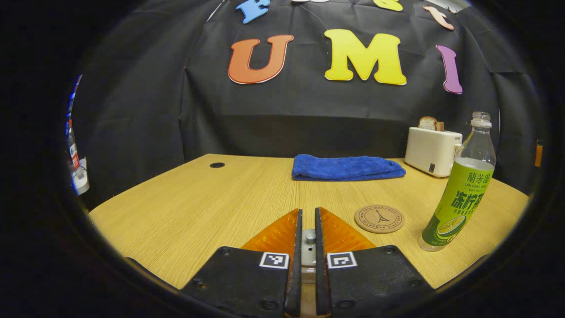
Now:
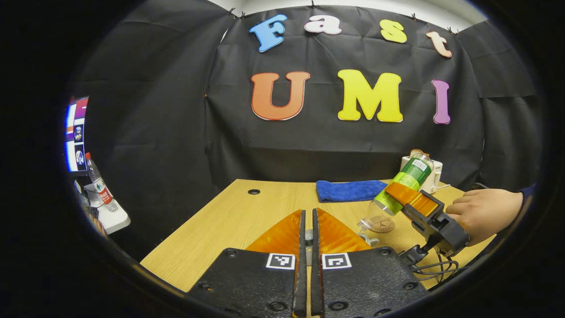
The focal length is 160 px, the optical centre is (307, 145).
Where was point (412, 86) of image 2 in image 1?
[414, 49]
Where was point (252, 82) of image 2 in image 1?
[231, 49]
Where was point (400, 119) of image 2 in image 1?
[403, 81]
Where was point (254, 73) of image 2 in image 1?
[235, 42]
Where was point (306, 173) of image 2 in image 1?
[290, 148]
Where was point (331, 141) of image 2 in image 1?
[316, 105]
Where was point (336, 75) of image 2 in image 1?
[322, 35]
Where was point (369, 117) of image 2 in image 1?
[364, 77]
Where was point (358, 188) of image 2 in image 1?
[350, 164]
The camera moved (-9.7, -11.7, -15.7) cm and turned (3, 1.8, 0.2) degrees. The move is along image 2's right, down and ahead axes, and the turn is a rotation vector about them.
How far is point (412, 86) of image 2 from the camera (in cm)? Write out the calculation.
Same point in image 1: (414, 49)
Lens distortion: too large to triangulate
Estimated depth ≈ 68.0 cm
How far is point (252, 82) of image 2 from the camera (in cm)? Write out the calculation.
Same point in image 1: (231, 49)
Lens distortion: too large to triangulate
Estimated depth ≈ 77.7 cm
